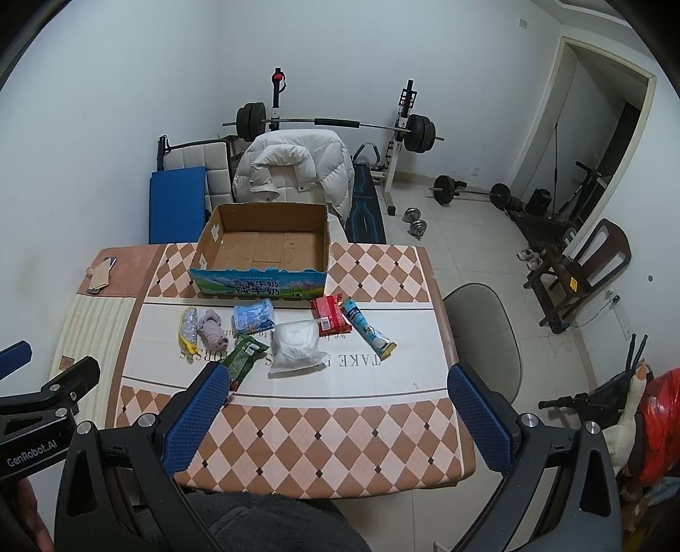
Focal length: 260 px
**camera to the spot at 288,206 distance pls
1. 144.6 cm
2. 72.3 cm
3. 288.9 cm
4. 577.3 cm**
2. 72.3 cm

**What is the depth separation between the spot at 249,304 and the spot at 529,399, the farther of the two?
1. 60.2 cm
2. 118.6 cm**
1. 60.2 cm

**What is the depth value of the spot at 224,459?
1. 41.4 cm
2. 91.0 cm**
1. 41.4 cm

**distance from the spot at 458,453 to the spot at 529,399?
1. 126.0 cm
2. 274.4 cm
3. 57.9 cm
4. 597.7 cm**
1. 126.0 cm

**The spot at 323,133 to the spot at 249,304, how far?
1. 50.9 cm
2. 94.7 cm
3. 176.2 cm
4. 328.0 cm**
2. 94.7 cm

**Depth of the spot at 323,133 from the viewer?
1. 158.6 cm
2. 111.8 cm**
2. 111.8 cm

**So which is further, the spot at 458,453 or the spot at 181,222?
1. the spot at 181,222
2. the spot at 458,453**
1. the spot at 181,222

